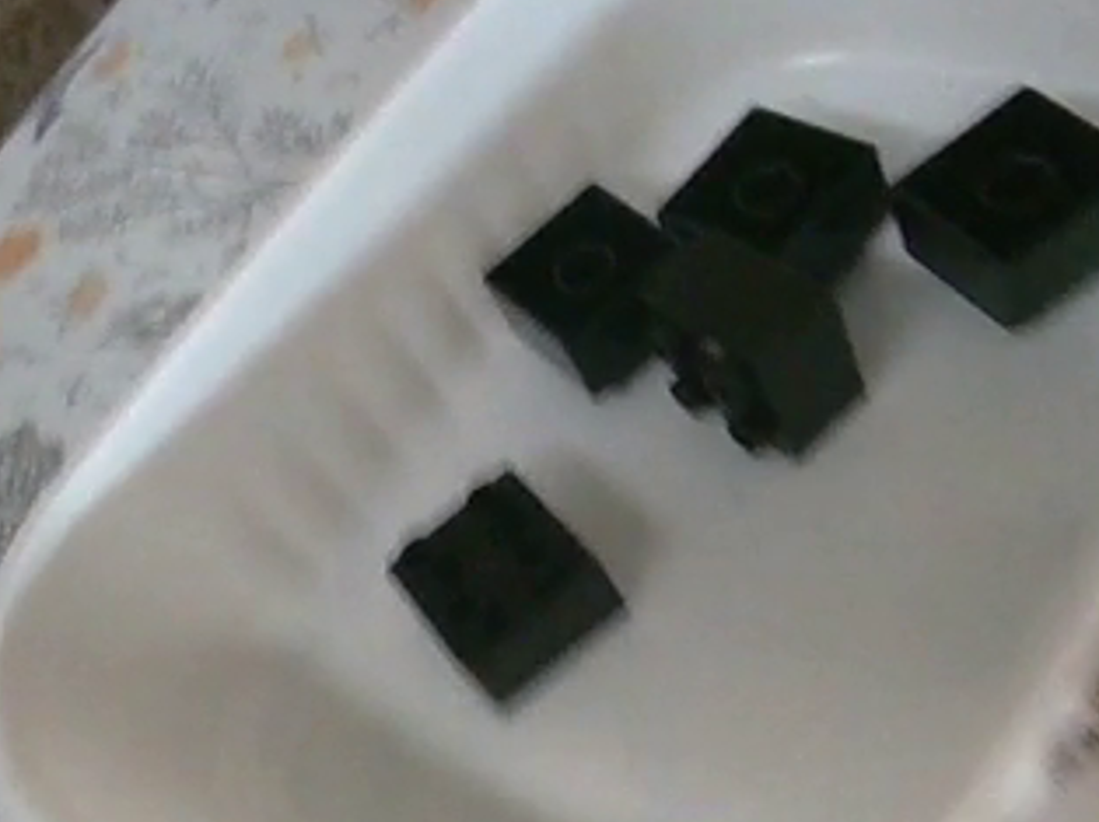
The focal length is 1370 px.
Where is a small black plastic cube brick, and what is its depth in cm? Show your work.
Location: (1030, 201)
Edges: (969, 127), (1083, 279)
Size in the image = sqrt((1083 - 969)**2 + (279 - 127)**2) = 190 px
True size ~ 3.4 cm
Depth = focal length * true size / size in the image = 1370 * 3.4 / 190 = 24.5 cm
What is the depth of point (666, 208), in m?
0.272
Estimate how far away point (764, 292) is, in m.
0.242
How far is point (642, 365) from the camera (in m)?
0.282
